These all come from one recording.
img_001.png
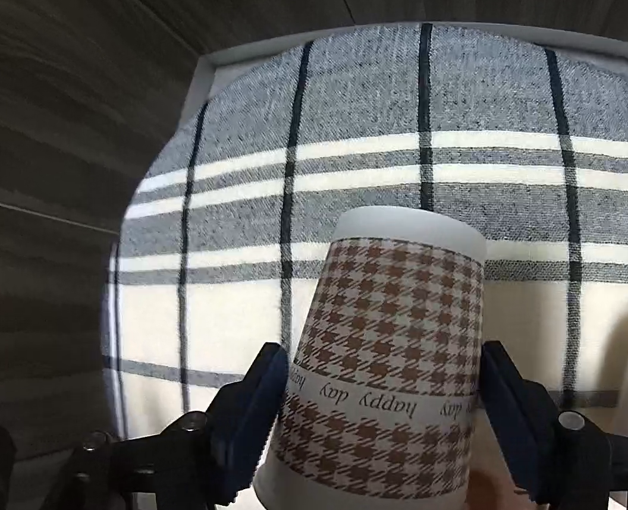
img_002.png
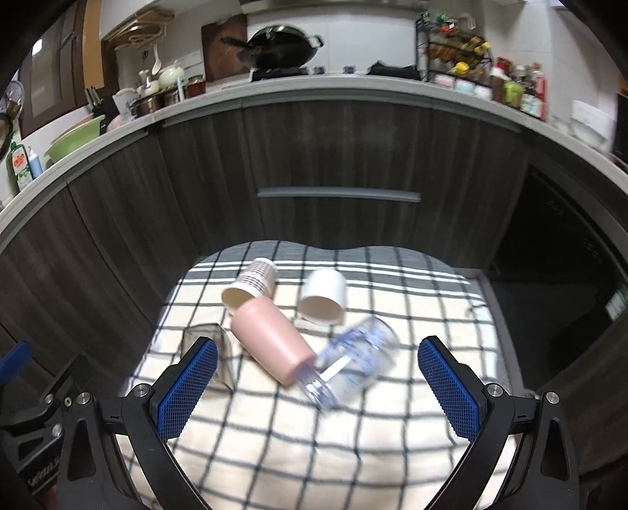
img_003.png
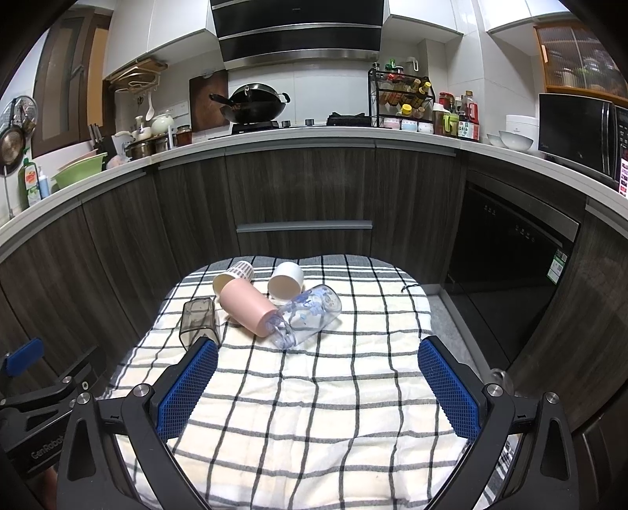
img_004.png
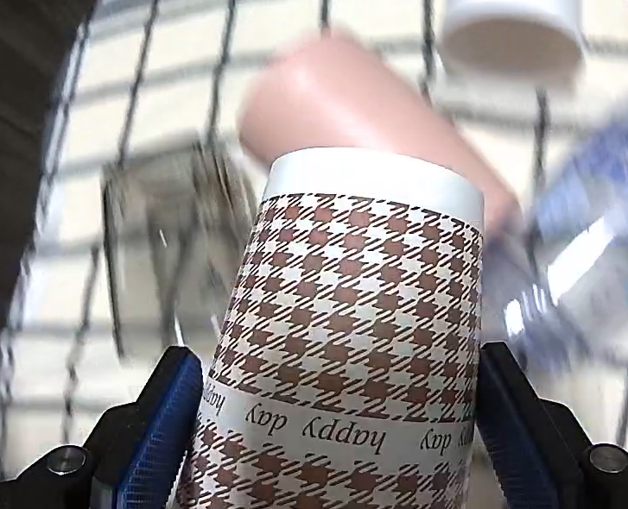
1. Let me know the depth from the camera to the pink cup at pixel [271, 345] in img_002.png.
Depth: 27.7 centimeters.
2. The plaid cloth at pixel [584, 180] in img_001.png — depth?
Around 11.9 centimeters.
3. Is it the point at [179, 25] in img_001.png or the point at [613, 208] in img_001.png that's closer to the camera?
Pretty sure it's the point at [613, 208] in img_001.png.
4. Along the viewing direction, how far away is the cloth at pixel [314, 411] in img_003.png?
Its depth is about 28.7 centimeters.
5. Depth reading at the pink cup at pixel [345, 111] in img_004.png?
Roughly 19.6 centimeters.
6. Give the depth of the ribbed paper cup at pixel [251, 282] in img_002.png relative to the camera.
Roughly 34.5 centimeters.
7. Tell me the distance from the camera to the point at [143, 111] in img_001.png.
It's roughly 65.6 centimeters from the lens.
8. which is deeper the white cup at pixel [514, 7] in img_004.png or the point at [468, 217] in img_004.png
It would be the white cup at pixel [514, 7] in img_004.png.
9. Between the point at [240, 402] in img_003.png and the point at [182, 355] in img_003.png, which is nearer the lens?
Should be the point at [240, 402] in img_003.png.
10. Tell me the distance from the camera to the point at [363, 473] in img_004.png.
Approximately 8.6 centimeters.
